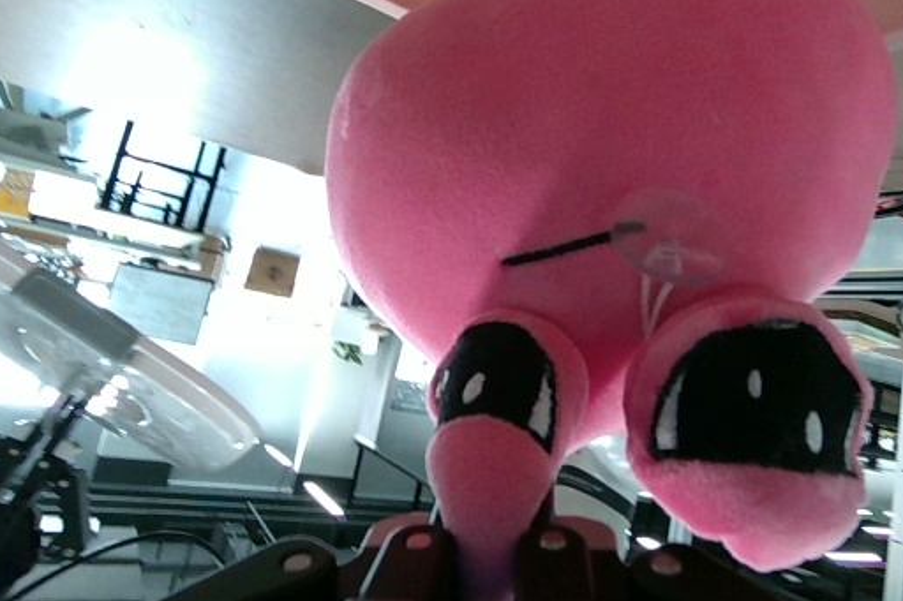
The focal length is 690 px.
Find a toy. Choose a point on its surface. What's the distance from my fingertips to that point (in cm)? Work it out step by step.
Where the fingertips would meet: at (507, 490), depth ≈ 16.4 cm
Toy: at (609, 159), depth ≈ 15.7 cm
Forward = object depth - fingertip depth = 15.7 - 16.4 = -0.7 cm
Right of the fingertips ≈ 2.4 cm
Down from the fingertips ≈ -7.9 cm
Total distance = √(forward² + right² + down²) = √((-0.7)² + 2.4² + (-7.9)²) = 8.3 cm
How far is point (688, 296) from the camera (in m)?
0.155
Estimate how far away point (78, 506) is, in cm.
50.8
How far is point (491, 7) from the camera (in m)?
0.172
